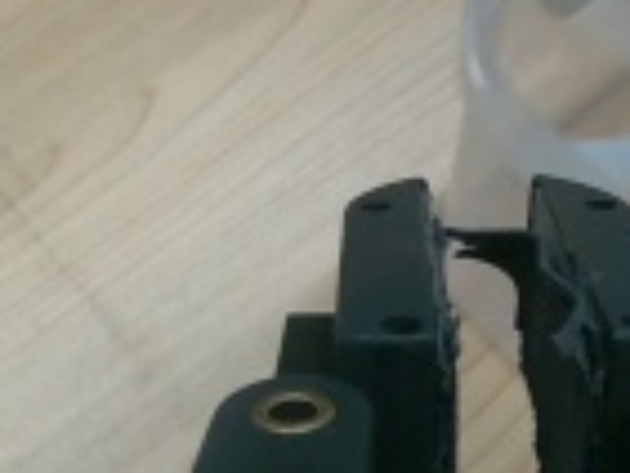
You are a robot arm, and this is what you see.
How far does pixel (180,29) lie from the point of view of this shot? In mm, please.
roughly 322 mm
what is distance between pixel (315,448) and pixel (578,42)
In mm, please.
roughly 273 mm
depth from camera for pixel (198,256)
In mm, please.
roughly 286 mm
